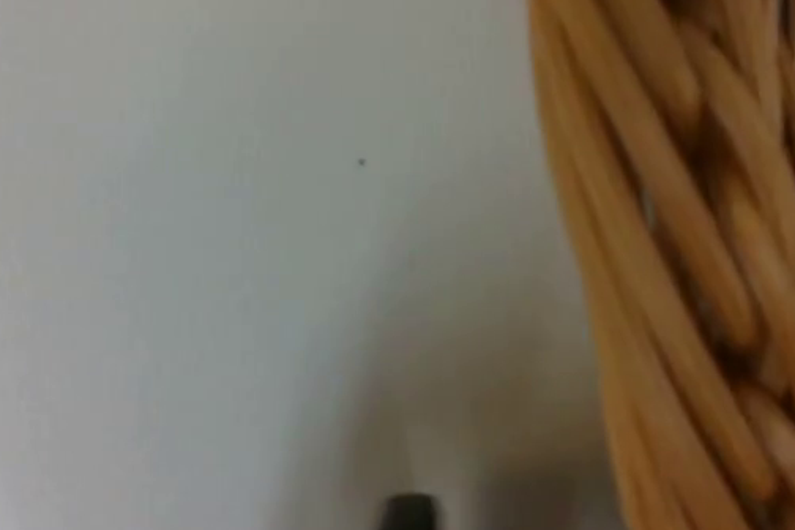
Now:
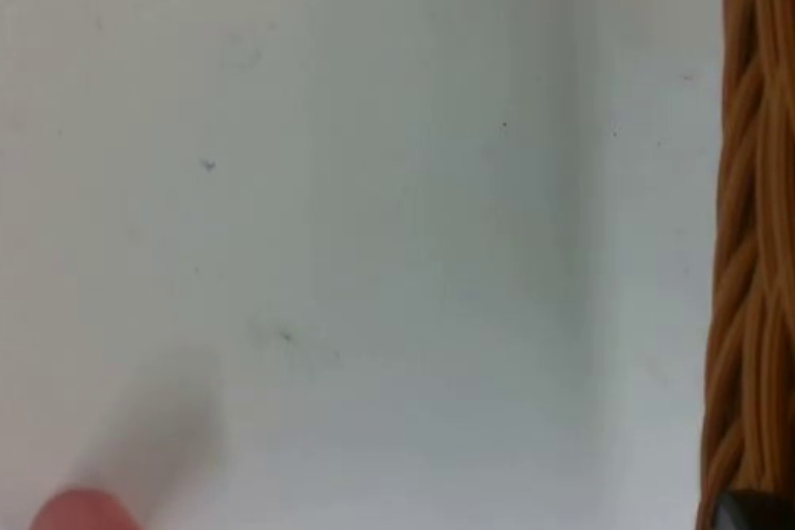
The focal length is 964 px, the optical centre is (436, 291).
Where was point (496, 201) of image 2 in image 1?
out of view
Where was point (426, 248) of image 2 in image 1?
out of view
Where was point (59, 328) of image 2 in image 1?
out of view
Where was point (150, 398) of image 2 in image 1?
out of view
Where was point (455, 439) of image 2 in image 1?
out of view
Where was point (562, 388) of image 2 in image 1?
out of view
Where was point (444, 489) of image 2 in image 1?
out of view
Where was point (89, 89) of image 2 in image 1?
out of view
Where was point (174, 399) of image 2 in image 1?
out of view
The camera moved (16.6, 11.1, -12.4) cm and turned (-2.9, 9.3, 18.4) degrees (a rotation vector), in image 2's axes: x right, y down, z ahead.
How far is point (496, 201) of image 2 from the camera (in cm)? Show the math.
Match in image 1: out of view, so can't triangulate
Depth by eye ~ 35.3 cm
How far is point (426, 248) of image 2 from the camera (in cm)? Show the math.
Match in image 1: out of view, so can't triangulate
Depth by eye ~ 34.0 cm
